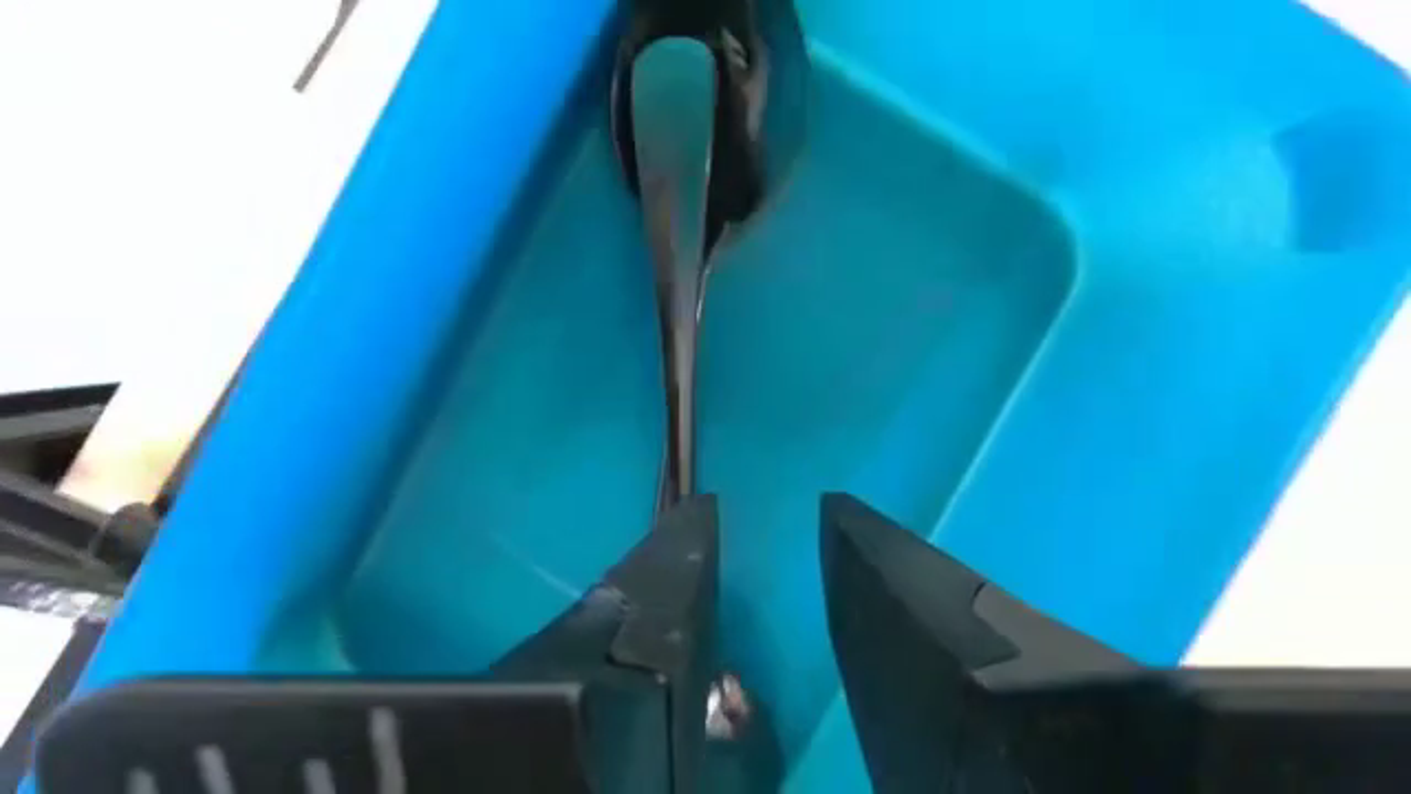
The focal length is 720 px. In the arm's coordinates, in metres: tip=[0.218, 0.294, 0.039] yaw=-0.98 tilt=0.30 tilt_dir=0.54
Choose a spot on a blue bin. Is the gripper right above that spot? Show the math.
Blue bin: pixel (1061, 285)
Spot straight below the gripper: (754, 479)
Error right in the picture ≈ 0.068 m
Error up in the picture ≈ 0.042 m
Picture right, in the arm's axes = (cos(yaw), sin(yaw)) = (cos(-0.98), sin(-0.98)) = (0.557, -0.830)
Picture up, in the arm's axes = (-sin(yaw), cos(yaw)) = (0.830, 0.557)
Move = error right × picture right + error up × picture up = 0.068 × (0.557, -0.830) + 0.042 × (0.830, 0.557) = (0.073, -0.033) m
New position = tip + move = (0.218, 0.294) + (0.073, -0.033) = (0.291, 0.261) m
Length of the move = √(0.073² + (-0.033)²) = 0.080 m
Lined up (within 0.02 m)? 0.080 ≥ 0.02, so no
